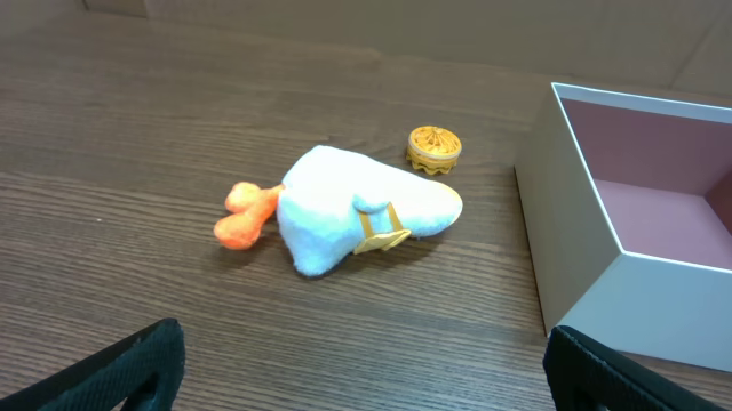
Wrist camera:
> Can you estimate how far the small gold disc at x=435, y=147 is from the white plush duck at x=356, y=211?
As the crow flies, the white plush duck at x=356, y=211 to the small gold disc at x=435, y=147 is 151 millimetres.
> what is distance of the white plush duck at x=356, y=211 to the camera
The image puts the white plush duck at x=356, y=211 at a depth of 234 millimetres.
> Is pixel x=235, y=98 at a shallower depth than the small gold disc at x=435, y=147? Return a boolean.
false
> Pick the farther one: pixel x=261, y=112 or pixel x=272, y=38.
Of pixel x=261, y=112 and pixel x=272, y=38, the one farther from the camera is pixel x=272, y=38.
